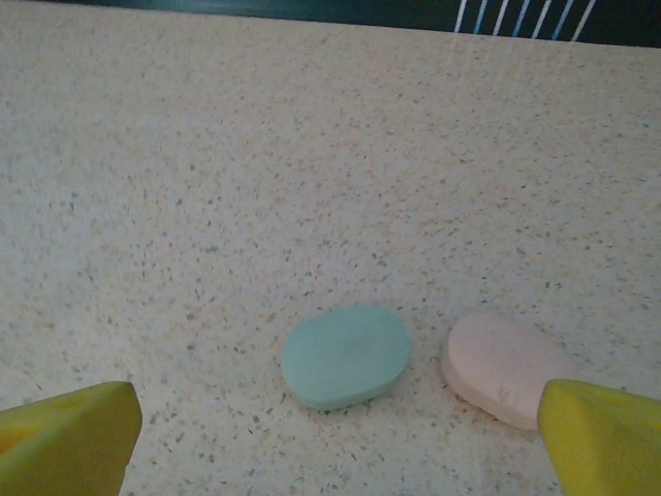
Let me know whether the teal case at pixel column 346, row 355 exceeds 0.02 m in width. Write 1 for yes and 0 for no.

1

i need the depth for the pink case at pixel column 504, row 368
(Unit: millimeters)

176 mm.

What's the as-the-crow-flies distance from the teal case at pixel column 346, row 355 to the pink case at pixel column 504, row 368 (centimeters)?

6.9 cm.

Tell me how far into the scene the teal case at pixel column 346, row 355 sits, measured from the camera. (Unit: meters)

0.179 m.

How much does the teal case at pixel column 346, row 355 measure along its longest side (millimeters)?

59 mm.

